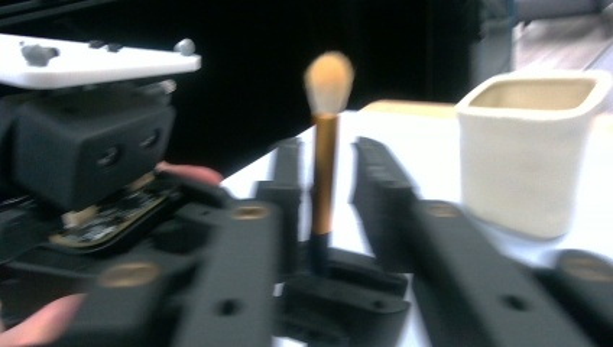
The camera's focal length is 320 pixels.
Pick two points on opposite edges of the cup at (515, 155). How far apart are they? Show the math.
Actual span ≈ 12.7 cm
Opposite edges: (496, 223), (540, 72)
Span in pixels = √((540 - 496)² + (223 - 72)²) = 157 px
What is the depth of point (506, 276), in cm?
5.4
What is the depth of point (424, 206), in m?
0.078
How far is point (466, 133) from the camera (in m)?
0.238
